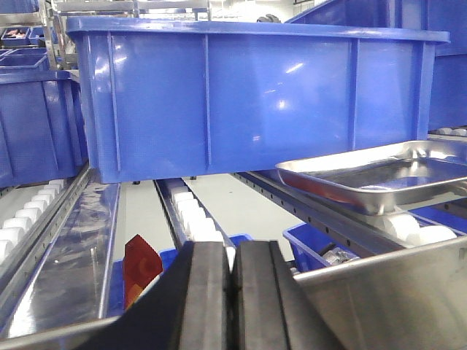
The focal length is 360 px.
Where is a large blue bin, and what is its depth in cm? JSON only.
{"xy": [255, 95], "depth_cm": 42.9}
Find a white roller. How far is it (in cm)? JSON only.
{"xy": [427, 235], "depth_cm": 27.3}
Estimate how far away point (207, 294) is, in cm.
8.0
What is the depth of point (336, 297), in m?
0.178
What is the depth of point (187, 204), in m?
0.408
